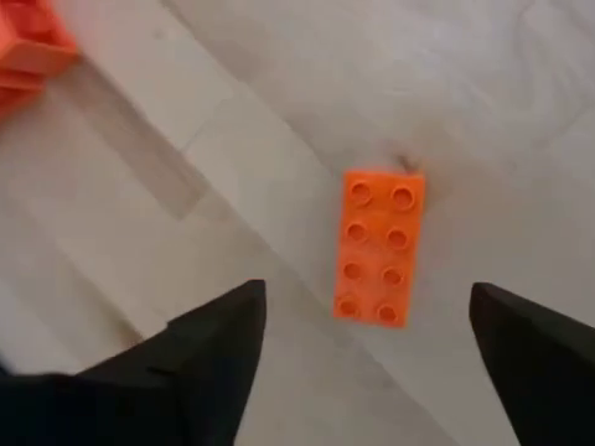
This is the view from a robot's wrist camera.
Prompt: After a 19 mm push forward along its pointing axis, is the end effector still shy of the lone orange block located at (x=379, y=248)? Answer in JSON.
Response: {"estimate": true}

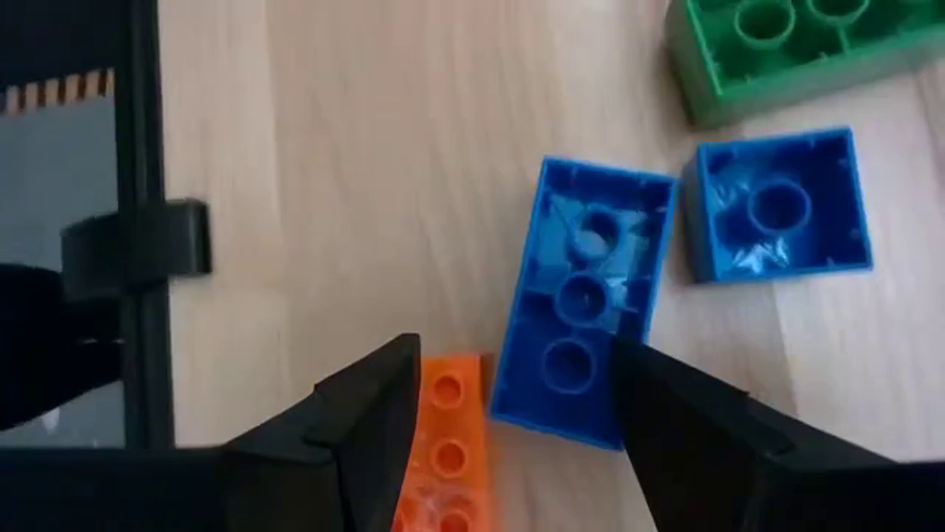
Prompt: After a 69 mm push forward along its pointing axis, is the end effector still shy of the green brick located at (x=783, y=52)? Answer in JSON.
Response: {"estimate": false}

